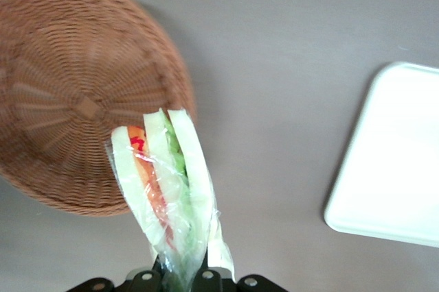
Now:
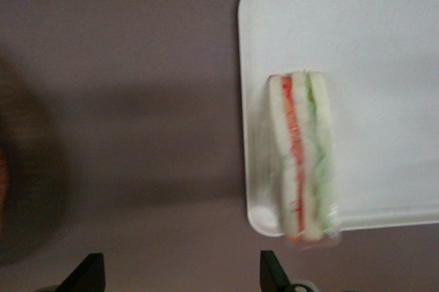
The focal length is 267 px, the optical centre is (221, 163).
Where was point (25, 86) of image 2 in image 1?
[216, 86]
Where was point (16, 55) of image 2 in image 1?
[221, 65]
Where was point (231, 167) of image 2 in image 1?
[328, 178]
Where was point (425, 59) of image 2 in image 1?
out of view
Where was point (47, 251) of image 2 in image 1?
hidden
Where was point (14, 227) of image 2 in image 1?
hidden
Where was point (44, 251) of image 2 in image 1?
hidden
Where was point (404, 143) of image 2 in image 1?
out of view
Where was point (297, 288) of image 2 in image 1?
on the gripper
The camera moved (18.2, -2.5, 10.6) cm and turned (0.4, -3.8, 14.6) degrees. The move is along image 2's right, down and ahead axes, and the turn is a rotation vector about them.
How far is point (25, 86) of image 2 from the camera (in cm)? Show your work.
In image 1: (216, 86)
Lens distortion: small
Without the rotation = (216, 86) rotated by (-0.4, 3.8, -14.6) degrees = (215, 90)
Disparity in x = 215 - 25 = 190 px
Pixels from centre = 215 - 221 = -6 px
Depth = (focal length × move right - pixels from centre × move ahead) / disparity = (267 × 18.2 - (-6) × 10.6) / 190 = (4859.4 - (-63.6)) / 190 = 4923 / 190 = 25.9 cm
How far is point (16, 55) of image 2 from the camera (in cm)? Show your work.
In image 1: (221, 65)
Lens distortion: small
Without the rotation = (221, 65) rotated by (-0.4, 3.8, -14.6) degrees = (214, 68)
Disparity in x = 214 - 16 = 198 px
Pixels from centre = 214 - 221 = -7 px
Depth = (focal length × move right - pixels from centre × move ahead) / disparity = (267 × 18.2 - (-7) × 10.6) / 198 = (4859.4 - (-74.2)) / 198 = 4933.6 / 198 = 24.9 cm
